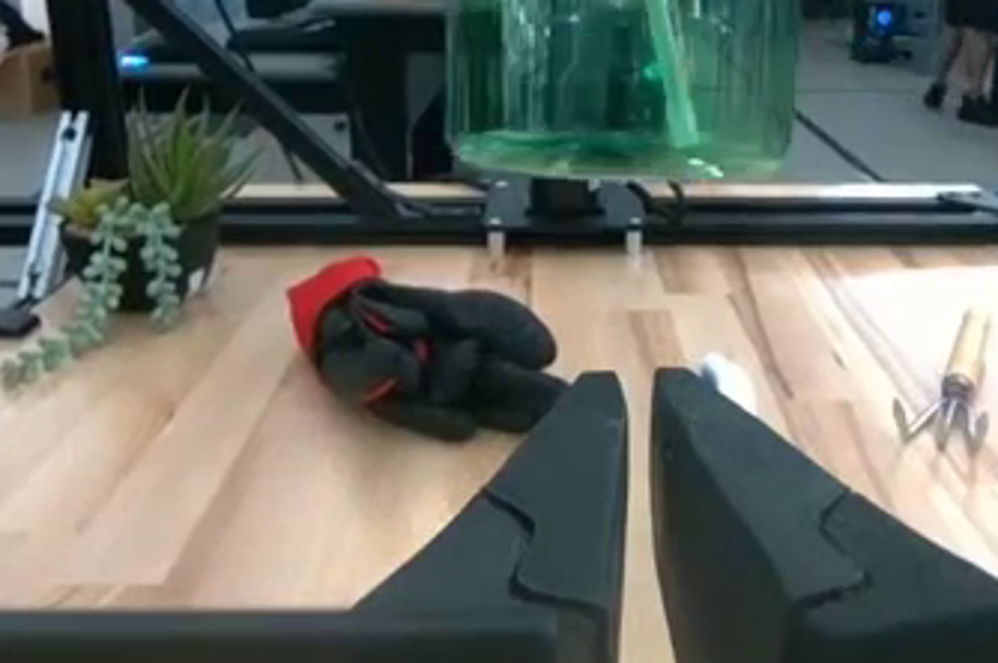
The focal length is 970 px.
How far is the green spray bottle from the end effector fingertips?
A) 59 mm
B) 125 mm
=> B) 125 mm
